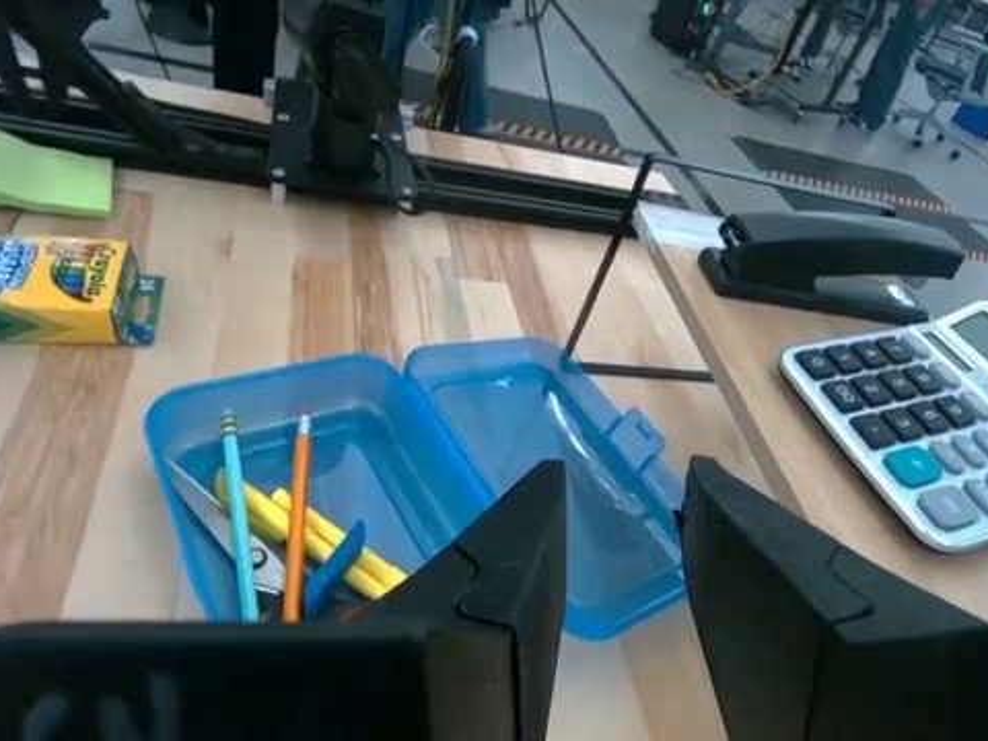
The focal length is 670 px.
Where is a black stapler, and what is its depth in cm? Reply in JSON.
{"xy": [789, 260], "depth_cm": 37.8}
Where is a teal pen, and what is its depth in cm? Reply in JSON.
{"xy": [227, 420], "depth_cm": 37.2}
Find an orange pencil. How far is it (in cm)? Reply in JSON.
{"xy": [305, 420], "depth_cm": 39.2}
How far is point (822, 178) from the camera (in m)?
3.450
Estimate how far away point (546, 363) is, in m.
0.518
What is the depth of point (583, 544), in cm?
40.7
